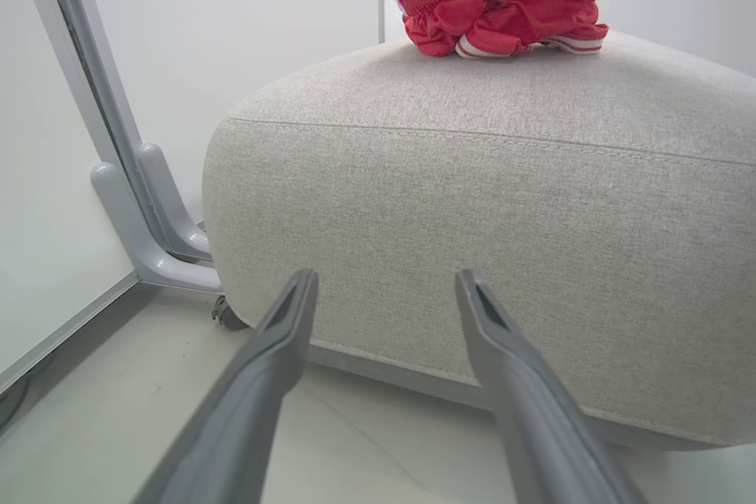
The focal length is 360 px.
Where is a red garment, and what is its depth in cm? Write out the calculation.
Position in the image: (503, 24)
Endpoints: (406, 28), (607, 28)
Apparent size = 607 − 406 = 201 px
Real size ≈ 18.0 cm
Distance = focal length × real size ÷ apparent size = 360 × 18.0 ÷ 201 = 32.2 cm
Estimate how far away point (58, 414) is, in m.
0.422
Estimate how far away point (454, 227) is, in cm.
24.9
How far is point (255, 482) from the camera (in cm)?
6.6
